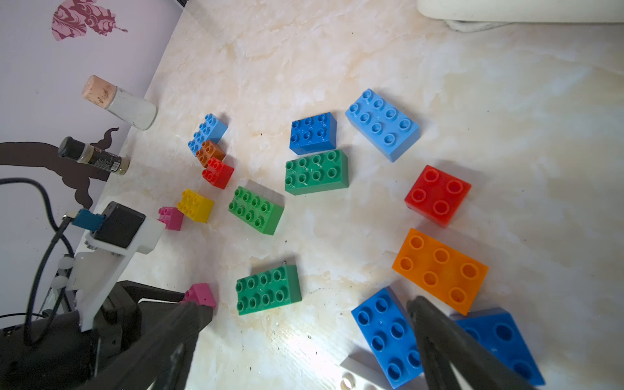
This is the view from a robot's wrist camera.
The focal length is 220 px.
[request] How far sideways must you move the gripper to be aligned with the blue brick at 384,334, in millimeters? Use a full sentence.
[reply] Seen from the wrist camera, the blue brick at 384,334 is offset from the fingertips by 54 millimeters to the right.
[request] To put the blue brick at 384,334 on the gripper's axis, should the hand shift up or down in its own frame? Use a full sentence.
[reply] In the end effector's frame, pointing straight at the blue brick at 384,334 requires the gripper to move down.
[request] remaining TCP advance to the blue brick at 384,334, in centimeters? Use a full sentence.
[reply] Ignoring sideways offset, the blue brick at 384,334 is ahead of the fingertips along the gripper's pointing direction by 3.3 centimeters.
